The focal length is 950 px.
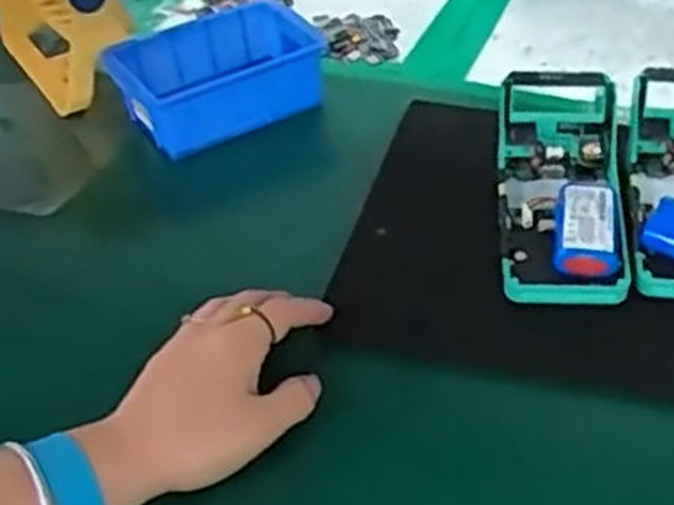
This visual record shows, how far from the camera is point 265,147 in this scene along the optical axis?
743 mm

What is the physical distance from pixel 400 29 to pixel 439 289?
0.37m

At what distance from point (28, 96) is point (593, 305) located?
1.599 feet

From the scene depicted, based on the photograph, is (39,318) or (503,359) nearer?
(503,359)

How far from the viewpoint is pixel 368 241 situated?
0.61 meters

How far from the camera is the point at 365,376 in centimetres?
53.8

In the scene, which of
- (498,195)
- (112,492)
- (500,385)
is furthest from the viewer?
(498,195)

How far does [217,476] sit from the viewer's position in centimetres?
47.6

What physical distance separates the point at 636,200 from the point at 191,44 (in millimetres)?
363

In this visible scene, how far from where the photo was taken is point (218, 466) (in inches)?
18.64

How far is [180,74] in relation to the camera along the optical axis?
2.492ft

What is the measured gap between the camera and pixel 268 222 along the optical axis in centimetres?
76.2

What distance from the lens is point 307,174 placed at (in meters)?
0.75

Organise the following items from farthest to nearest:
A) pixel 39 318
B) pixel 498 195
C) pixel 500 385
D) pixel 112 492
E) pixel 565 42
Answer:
pixel 565 42, pixel 39 318, pixel 498 195, pixel 500 385, pixel 112 492

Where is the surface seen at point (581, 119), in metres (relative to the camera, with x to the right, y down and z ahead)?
(0.160, -0.087, 0.615)

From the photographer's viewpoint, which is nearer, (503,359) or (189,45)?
(503,359)

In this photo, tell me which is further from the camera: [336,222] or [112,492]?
[336,222]

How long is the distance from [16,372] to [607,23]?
566 millimetres

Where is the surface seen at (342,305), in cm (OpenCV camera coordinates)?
(0.3, 3.1, 55.6)

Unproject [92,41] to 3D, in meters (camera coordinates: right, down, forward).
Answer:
(-0.186, -0.161, 0.756)

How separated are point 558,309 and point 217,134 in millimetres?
303

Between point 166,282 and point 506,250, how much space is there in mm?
305

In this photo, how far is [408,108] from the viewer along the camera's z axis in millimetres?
742
